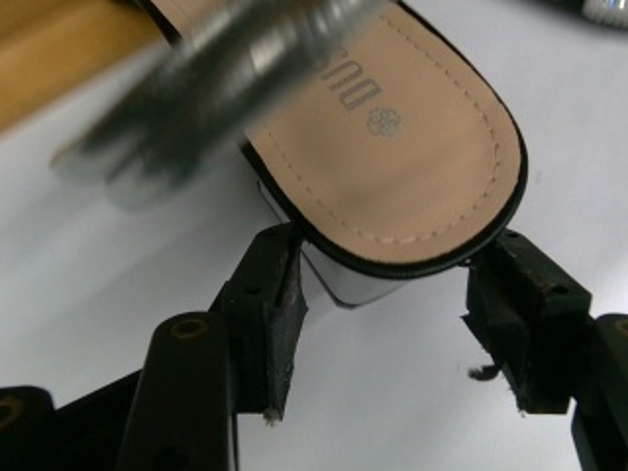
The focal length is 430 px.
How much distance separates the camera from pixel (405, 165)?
0.089m

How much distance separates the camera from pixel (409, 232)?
0.085m

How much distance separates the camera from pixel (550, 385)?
0.073m

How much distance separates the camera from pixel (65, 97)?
0.158m

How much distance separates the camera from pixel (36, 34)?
0.153m

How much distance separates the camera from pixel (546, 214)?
0.164m

